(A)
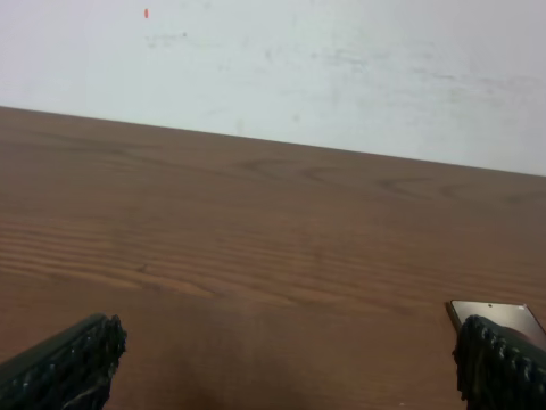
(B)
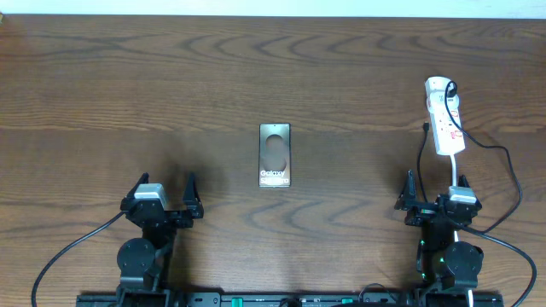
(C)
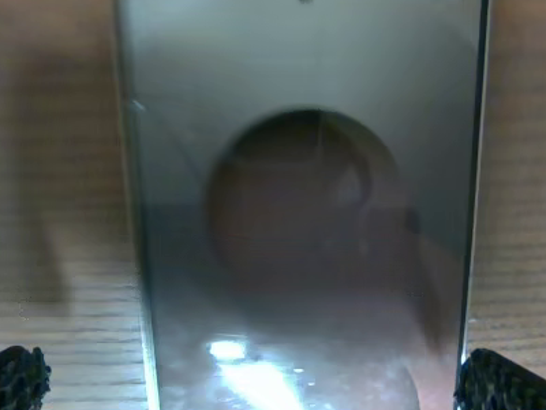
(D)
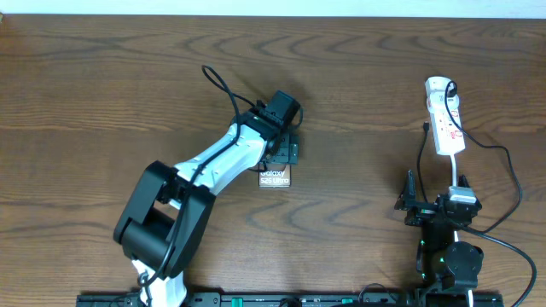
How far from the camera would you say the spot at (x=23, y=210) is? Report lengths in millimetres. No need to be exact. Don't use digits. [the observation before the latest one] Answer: one hundred four millimetres
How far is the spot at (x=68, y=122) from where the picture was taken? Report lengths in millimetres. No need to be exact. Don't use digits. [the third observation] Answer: one hundred one millimetres
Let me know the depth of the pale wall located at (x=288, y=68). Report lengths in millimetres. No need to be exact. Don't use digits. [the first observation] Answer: five hundred sixty-two millimetres
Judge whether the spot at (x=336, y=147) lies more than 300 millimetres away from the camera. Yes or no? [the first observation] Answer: yes
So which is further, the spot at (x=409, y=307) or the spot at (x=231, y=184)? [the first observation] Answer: the spot at (x=231, y=184)
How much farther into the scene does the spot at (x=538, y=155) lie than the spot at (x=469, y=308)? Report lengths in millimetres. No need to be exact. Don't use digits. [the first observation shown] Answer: two hundred eighty-six millimetres
